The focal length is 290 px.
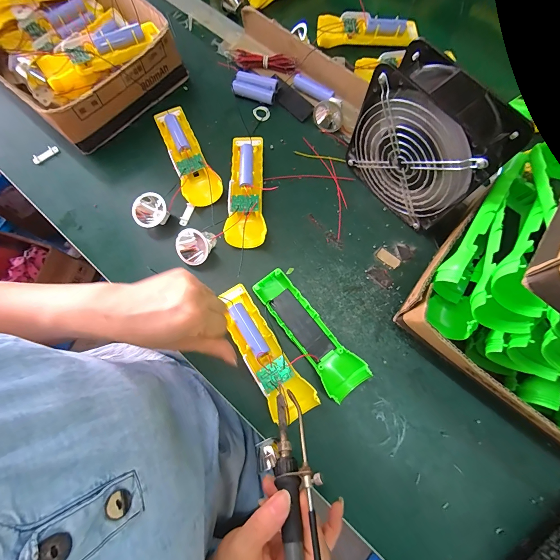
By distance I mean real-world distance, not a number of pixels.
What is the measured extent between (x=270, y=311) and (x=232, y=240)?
3.98 inches

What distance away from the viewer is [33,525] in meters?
0.144

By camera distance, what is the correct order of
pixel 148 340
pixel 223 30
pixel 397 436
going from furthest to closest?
pixel 223 30 > pixel 397 436 > pixel 148 340

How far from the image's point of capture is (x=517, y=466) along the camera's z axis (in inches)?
11.83

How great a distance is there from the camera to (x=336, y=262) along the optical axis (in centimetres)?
37.2

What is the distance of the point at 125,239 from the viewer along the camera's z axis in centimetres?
38.4

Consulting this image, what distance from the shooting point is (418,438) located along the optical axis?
31.5cm

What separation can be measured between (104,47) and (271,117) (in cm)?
23.3

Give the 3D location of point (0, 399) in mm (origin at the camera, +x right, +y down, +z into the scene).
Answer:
(-153, 66, 156)

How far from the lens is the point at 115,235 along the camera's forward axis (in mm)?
386

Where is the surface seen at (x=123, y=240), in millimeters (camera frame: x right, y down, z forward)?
(-209, -53, 384)

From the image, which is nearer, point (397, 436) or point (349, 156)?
point (397, 436)

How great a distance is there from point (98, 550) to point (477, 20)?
44.34 inches

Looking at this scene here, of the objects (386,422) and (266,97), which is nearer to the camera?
(386,422)

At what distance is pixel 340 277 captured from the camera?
0.367 m

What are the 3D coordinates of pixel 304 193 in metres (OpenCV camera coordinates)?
(0.034, -0.121, 0.401)

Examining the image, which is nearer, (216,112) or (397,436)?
(397,436)

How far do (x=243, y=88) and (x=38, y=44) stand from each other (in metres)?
0.320

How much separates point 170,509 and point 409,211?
0.378 metres

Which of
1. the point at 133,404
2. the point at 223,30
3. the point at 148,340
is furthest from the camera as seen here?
the point at 223,30

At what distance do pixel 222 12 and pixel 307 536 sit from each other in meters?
0.738

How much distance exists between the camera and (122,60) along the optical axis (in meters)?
0.384

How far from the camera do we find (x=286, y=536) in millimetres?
208
